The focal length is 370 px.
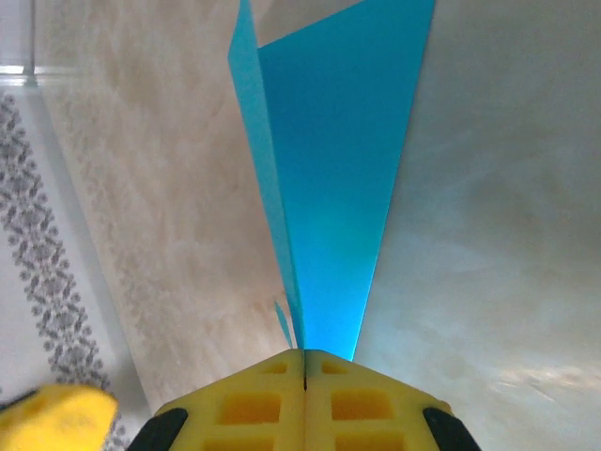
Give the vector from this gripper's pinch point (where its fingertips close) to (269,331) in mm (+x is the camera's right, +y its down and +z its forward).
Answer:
(-20, 28, 138)

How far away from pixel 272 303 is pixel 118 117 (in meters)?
0.248

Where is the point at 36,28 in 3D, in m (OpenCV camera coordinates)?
(-0.365, -0.277, 0.505)

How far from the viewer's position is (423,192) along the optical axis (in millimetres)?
126

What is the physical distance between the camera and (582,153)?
0.090 meters

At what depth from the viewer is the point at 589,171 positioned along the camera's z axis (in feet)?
0.296

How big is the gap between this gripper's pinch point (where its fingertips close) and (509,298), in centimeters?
6.8

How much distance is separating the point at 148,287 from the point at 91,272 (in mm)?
300

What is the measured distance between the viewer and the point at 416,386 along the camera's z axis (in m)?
0.151

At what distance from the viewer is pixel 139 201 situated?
1.183ft

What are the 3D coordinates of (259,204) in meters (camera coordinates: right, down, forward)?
(-0.022, -0.014, 0.203)

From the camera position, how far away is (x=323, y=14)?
13.8 cm

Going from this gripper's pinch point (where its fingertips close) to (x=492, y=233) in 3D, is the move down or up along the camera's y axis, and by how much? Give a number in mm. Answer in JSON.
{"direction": "up", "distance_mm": 34}

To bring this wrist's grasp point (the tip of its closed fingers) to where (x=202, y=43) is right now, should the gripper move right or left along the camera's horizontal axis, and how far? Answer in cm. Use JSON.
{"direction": "left", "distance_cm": 5.6}

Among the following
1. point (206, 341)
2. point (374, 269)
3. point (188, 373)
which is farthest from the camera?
point (188, 373)

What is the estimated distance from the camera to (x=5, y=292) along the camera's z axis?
57.0cm

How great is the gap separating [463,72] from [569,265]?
0.061 metres

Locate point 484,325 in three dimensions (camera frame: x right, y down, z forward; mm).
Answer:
(61, 32, 122)

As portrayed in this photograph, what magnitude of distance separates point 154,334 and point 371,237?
1.272ft

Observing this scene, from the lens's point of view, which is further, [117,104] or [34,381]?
[34,381]

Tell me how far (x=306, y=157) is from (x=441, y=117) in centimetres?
5.3

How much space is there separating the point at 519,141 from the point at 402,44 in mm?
47

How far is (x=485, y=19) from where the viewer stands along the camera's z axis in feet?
0.324

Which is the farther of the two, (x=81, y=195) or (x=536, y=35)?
(x=81, y=195)

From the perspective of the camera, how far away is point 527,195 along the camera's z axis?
0.102 metres

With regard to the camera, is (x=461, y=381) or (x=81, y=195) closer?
(x=461, y=381)

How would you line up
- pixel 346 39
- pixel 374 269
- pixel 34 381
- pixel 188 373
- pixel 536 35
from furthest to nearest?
pixel 34 381
pixel 188 373
pixel 374 269
pixel 346 39
pixel 536 35
